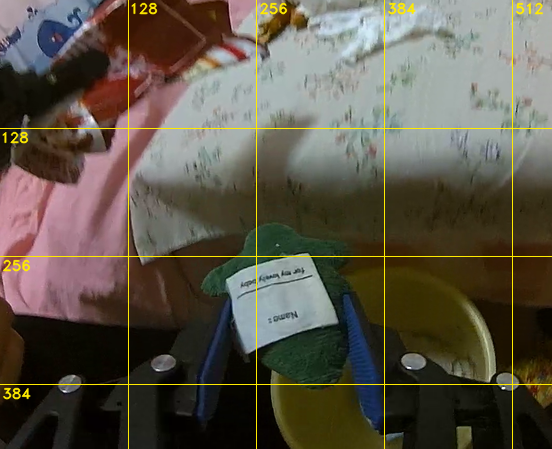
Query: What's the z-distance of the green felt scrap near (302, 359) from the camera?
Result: Approximately 10.1 centimeters.
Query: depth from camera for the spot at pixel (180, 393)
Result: Approximately 6.9 centimeters.
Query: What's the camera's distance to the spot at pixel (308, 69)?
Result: Approximately 24.3 centimeters.
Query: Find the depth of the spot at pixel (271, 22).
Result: Approximately 32.4 centimeters.
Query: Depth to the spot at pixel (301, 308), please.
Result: Approximately 10.6 centimeters.
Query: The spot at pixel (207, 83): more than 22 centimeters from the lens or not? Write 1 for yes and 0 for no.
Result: 1
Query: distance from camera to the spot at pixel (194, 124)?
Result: Approximately 28.6 centimeters.
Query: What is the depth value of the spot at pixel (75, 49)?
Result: Approximately 12.7 centimeters.
